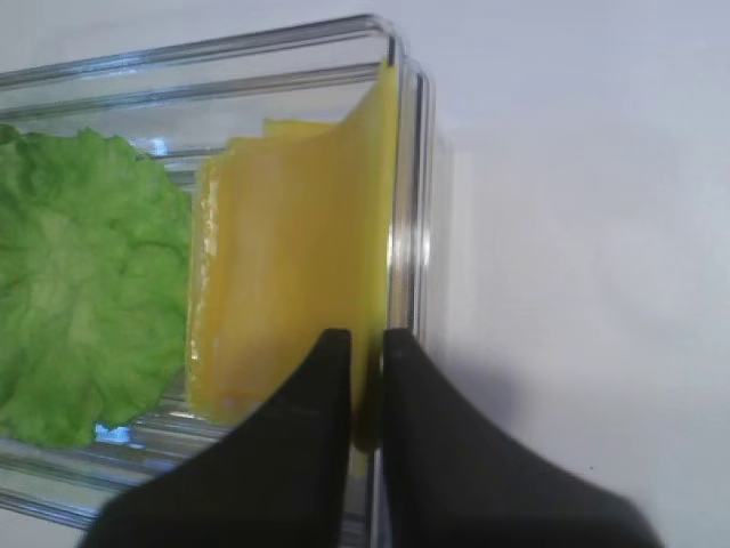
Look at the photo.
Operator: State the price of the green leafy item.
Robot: The photo can't tell its price.
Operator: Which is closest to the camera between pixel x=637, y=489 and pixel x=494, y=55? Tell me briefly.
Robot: pixel x=637, y=489
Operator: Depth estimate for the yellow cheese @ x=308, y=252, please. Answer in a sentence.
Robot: The camera is 0.164 m from the yellow cheese @ x=308, y=252.
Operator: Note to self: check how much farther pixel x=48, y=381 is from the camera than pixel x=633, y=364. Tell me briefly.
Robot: By about 0.039 m.
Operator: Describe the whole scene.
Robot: A dark two-fingered gripper reaches in from the bottom, with its tips at the edge of a yellow, cheese-like slice. The slice is in a clear container, with more yellow material beneath it and a green, leafy lettuce-like item to its left. The container rests on a pale surface.
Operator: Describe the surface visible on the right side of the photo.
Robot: It is a plain, smooth, whitish surface.
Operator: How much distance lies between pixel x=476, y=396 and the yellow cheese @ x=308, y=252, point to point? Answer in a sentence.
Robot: My estimate is 0.075 m.
